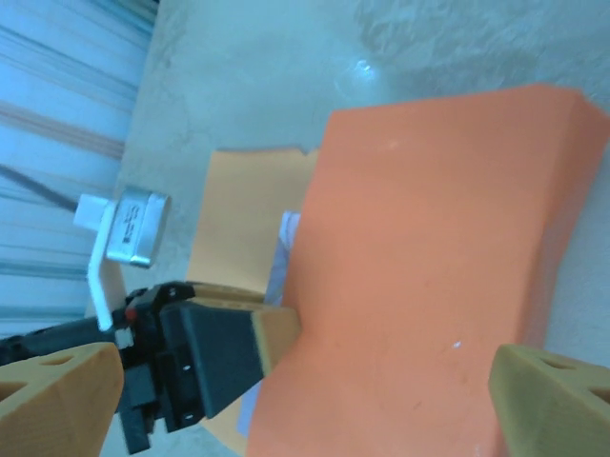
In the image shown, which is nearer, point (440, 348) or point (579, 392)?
point (579, 392)

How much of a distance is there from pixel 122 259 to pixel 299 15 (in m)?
0.32

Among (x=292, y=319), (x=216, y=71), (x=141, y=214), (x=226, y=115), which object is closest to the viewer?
(x=141, y=214)

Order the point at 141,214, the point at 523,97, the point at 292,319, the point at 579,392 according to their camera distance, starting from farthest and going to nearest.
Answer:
the point at 292,319, the point at 141,214, the point at 523,97, the point at 579,392

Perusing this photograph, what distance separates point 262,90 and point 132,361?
1.026 ft

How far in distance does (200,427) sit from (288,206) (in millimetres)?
241

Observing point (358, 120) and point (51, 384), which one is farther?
point (358, 120)

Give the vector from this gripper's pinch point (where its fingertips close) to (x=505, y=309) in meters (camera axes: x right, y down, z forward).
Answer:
(0.084, 0.001, 0.062)

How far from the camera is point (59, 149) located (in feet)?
1.96

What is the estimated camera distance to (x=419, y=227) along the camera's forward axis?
0.19 metres

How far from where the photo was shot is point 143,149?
1.915 feet

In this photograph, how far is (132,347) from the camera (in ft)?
0.61

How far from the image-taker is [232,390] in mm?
193

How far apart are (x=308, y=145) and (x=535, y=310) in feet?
0.77

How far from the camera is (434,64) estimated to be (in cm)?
27.6

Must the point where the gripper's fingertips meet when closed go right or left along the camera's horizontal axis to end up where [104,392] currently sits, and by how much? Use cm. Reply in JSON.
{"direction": "left", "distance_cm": 4.8}

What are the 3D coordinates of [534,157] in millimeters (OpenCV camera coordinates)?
(99, -29, 159)

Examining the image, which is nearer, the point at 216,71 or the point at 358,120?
the point at 358,120

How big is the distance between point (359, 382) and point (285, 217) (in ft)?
0.37

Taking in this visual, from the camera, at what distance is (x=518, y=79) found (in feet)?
0.77

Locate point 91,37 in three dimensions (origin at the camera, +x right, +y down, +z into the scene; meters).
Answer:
(-0.345, -0.309, 0.608)

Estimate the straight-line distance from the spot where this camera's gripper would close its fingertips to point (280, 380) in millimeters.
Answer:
148

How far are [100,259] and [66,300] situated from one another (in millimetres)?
537

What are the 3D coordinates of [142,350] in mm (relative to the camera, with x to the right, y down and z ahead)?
(-81, 63, 190)

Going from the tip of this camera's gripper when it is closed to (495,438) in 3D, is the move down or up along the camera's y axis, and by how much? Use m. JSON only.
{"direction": "down", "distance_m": 0.052}

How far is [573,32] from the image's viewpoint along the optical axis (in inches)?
8.62

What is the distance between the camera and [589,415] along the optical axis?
0.06 m
